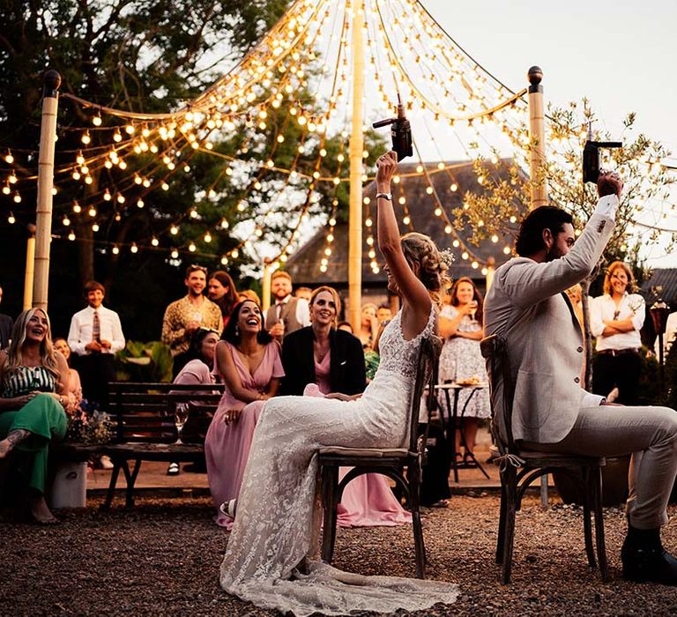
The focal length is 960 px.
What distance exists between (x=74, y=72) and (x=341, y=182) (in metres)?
8.65

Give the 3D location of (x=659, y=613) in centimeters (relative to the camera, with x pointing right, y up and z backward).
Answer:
(117, -111, -350)

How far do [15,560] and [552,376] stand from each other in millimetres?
2786

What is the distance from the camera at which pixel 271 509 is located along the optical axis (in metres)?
4.15

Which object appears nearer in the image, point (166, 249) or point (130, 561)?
point (130, 561)

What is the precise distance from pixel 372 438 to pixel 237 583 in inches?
33.4

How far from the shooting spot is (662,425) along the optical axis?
4.01m

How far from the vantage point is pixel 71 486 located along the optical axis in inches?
272

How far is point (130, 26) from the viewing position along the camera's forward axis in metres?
21.1

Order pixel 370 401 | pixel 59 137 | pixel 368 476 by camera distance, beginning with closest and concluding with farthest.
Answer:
pixel 370 401
pixel 368 476
pixel 59 137

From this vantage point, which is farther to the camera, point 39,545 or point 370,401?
point 39,545

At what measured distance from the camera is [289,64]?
450 inches

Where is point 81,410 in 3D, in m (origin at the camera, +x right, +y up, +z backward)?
(-1.88, -0.75, -7.02)

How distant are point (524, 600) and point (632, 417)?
3.01ft

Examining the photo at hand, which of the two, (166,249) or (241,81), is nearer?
(241,81)

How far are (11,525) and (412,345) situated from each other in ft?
10.4

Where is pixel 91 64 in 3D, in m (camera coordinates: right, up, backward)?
(-5.33, 5.26, -20.67)

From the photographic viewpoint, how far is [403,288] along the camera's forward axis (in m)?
4.25

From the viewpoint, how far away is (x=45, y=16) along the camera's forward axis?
20.5 metres

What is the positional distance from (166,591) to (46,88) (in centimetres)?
528

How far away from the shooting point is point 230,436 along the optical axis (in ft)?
21.4

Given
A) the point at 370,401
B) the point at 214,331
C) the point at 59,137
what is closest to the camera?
the point at 370,401

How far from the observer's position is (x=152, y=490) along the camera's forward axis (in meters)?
7.81
